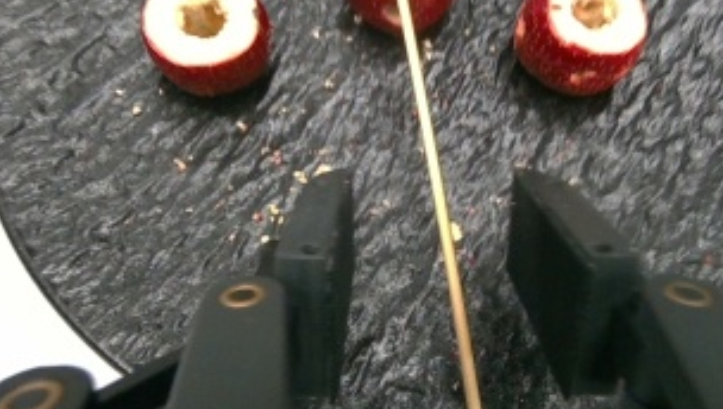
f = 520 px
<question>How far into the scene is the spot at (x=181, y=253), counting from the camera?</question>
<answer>The depth is 0.115 meters.</answer>
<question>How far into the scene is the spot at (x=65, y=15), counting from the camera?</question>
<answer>The depth is 0.129 meters.</answer>
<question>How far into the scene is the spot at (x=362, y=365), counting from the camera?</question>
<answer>The depth is 0.108 meters.</answer>
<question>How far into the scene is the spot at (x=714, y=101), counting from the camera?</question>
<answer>The depth is 0.127 meters.</answer>
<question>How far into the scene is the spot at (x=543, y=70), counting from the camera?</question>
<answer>The depth is 0.125 meters.</answer>
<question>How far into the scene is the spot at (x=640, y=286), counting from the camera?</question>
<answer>The depth is 0.069 meters.</answer>
